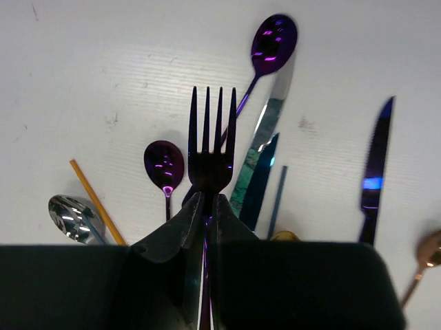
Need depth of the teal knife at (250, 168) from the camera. 26.6 cm
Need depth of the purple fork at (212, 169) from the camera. 13.6 cm
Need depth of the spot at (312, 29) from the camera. 25.9 cm
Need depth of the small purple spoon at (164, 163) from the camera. 25.0 cm
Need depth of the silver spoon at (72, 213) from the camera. 25.6 cm
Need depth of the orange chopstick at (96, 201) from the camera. 27.7 cm
